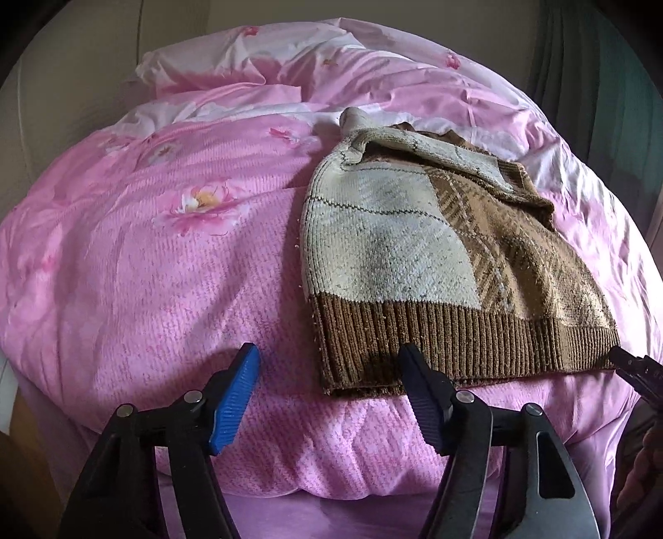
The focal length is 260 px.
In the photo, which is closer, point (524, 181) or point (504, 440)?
point (504, 440)

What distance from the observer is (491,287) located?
0.157m

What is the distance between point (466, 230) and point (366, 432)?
0.183 metres

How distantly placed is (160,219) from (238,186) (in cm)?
7.2

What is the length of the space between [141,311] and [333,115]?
0.410m

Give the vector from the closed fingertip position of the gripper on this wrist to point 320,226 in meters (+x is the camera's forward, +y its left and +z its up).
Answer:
(0.024, 0.004, 0.068)

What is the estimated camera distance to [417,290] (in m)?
0.140

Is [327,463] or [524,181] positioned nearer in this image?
[327,463]

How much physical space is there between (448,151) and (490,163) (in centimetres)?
12.0

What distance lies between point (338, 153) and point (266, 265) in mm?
163

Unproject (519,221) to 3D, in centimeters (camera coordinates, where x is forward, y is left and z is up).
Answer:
(24.0, -23.3, 7.3)

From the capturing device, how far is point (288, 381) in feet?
0.363

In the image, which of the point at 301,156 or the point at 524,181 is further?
the point at 524,181

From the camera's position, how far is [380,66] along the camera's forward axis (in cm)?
43.7

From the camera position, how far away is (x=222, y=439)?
0.063 m

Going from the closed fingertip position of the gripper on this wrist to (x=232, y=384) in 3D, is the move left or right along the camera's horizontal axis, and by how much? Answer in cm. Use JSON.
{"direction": "left", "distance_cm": 3.3}

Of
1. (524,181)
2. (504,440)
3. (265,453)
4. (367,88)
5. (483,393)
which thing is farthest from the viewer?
(367,88)

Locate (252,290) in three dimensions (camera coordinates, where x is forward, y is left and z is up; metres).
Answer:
(0.135, 0.041, -0.005)

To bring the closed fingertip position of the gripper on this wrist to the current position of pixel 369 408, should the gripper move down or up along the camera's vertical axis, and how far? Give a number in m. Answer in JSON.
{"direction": "down", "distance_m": 0.026}

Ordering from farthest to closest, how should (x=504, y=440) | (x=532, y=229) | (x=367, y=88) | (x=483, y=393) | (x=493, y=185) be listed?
(x=367, y=88) > (x=493, y=185) > (x=532, y=229) > (x=483, y=393) > (x=504, y=440)

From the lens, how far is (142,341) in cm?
11.3

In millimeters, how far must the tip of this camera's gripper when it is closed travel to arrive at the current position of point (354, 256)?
53

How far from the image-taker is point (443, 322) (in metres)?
0.134

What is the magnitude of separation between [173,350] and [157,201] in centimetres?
13.1

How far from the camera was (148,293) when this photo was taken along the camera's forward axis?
0.416 feet

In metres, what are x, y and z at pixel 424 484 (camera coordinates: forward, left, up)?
(0.104, -0.056, -0.118)

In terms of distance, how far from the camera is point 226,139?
26.2 cm
